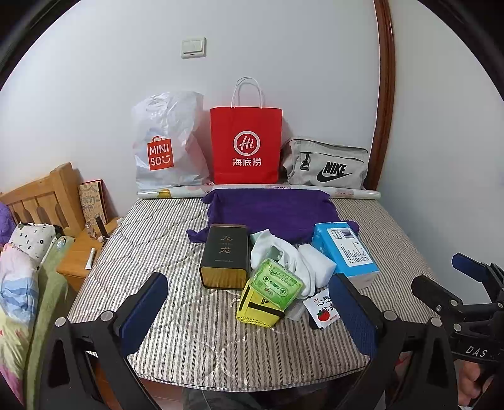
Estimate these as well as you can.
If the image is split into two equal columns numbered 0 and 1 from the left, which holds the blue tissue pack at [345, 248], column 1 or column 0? column 1
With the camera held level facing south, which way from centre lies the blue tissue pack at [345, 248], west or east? west
